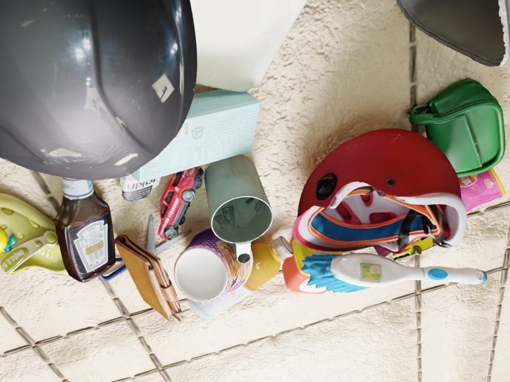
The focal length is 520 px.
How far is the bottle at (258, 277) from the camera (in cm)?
85.6
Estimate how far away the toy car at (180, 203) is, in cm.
74.9
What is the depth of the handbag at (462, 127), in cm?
74.8
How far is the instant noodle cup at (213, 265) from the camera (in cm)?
77.7
